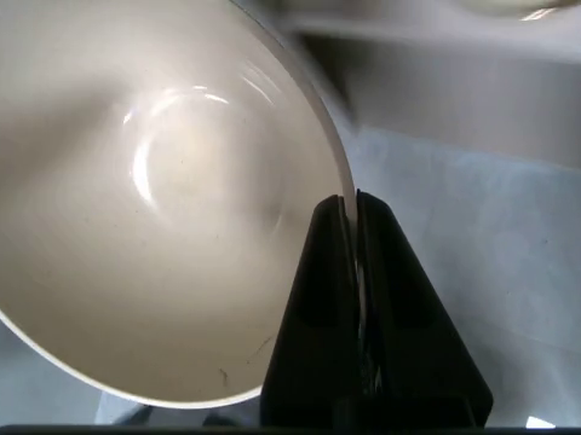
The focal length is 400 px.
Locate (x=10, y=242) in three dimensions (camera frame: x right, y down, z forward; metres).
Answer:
(-0.103, 0.009, 0.155)

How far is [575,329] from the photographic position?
0.559m

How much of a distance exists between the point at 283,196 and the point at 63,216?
89 mm

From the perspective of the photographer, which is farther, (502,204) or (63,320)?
(502,204)

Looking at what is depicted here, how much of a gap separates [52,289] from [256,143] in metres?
0.098

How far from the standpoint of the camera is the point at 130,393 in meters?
0.151

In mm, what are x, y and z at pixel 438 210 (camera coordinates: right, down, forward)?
(245, -11, 637)

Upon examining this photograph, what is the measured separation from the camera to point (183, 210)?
0.588ft

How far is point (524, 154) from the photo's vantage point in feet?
1.568

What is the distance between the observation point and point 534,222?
0.578 m

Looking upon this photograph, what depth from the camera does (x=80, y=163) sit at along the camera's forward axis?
16.7 centimetres

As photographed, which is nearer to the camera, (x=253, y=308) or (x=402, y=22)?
(x=253, y=308)

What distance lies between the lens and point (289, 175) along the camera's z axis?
0.154m

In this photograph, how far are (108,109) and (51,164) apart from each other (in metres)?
0.030

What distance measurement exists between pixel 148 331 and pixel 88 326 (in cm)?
2.2

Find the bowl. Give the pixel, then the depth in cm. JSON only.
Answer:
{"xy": [141, 206], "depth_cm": 18.0}

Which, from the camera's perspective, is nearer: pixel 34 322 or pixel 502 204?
pixel 34 322

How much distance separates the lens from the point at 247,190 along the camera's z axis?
0.168 metres
